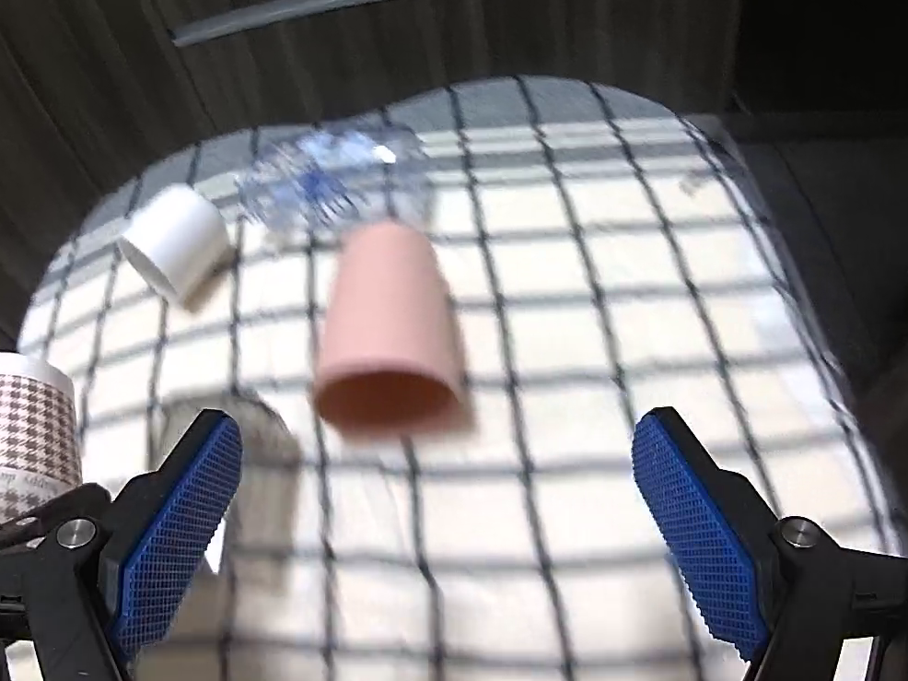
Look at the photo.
how wide would u say the pink cup @ [389, 359] is
Answer in cm. No need to be exact.
7
The pink cup @ [389, 359] length, in cm? No need to be exact.
12
What's the depth to the houndstooth paper cup @ [11, 451], in cm? No need to be exact.
15
